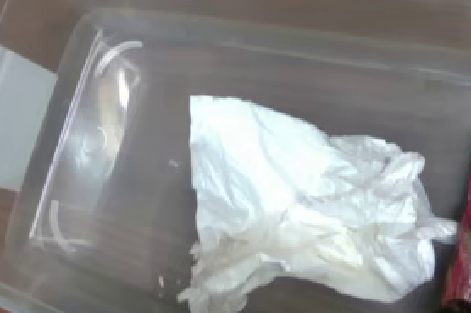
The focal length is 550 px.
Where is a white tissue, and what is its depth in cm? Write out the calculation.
Position in the image: (315, 215)
Edge pixels: (198, 213), (455, 226)
Size in the image = sqrt((455 - 198)**2 + (226 - 213)**2) = 257 px
Real size ~ 12.1 cm
Distance = focal length * real size / size in the image = 550 * 12.1 / 257 = 25.9 cm
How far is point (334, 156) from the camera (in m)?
0.271
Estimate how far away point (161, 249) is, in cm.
33.6
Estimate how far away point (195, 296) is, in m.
0.277
